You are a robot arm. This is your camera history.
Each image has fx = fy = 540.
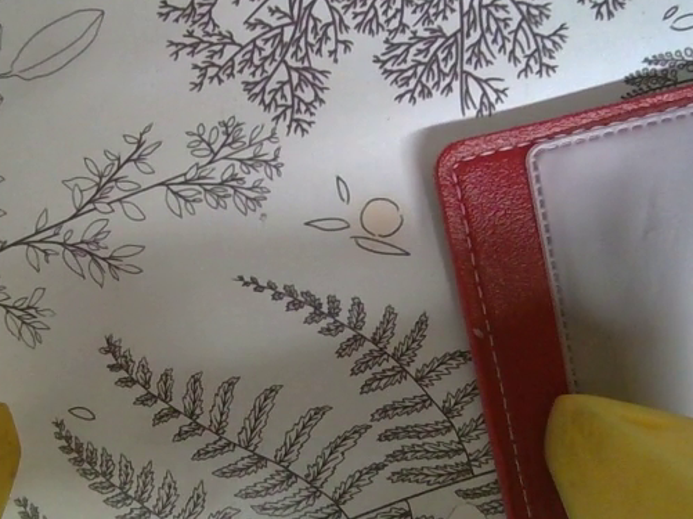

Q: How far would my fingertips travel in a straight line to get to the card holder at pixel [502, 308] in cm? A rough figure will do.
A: 4
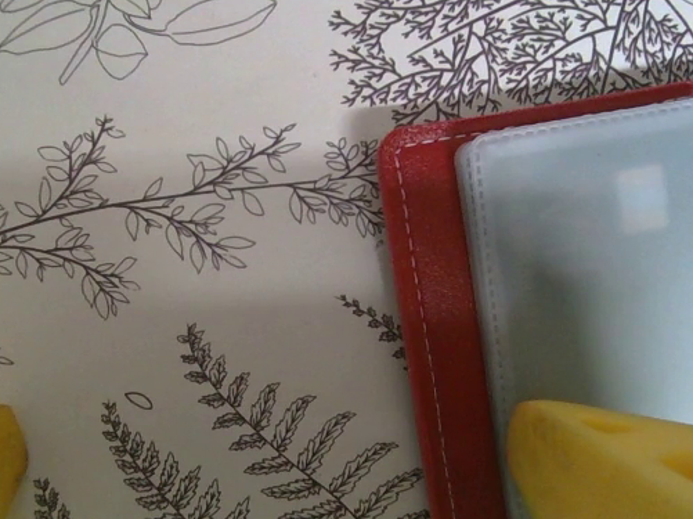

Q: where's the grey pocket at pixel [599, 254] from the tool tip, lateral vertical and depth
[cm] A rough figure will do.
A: right: 5 / up: 3 / forward: 1
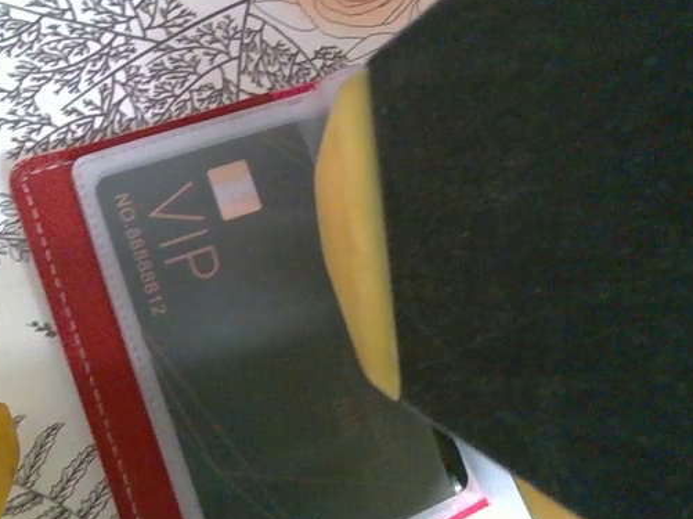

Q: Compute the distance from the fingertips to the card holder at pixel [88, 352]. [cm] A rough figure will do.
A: 4
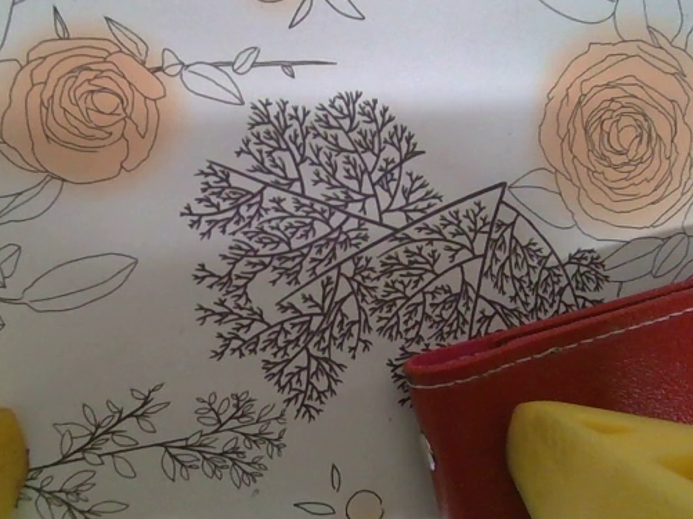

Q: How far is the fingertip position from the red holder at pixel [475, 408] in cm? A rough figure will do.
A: 3
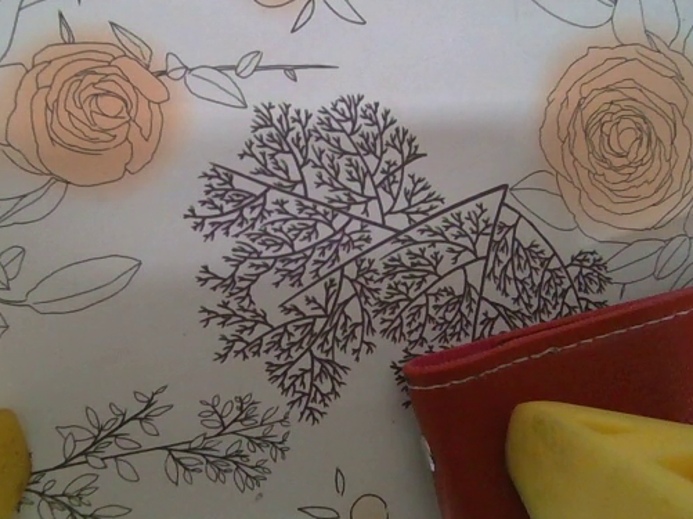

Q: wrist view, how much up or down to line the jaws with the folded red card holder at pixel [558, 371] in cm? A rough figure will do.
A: up: 1
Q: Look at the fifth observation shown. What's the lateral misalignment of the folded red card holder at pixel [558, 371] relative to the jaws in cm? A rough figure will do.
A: right: 5
